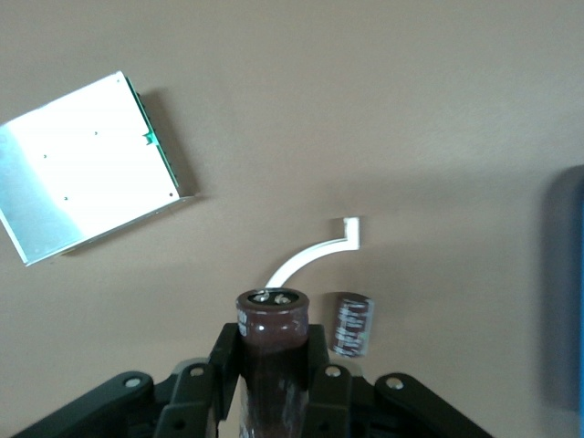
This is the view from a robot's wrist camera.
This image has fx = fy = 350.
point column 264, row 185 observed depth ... 29.8cm
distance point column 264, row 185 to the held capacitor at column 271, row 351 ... 18.4cm
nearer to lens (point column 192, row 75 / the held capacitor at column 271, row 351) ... the held capacitor at column 271, row 351
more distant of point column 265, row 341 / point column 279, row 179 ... point column 279, row 179
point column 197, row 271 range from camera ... 30.5cm
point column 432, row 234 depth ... 30.4cm
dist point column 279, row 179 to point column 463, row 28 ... 19.3cm
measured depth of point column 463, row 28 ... 28.5cm
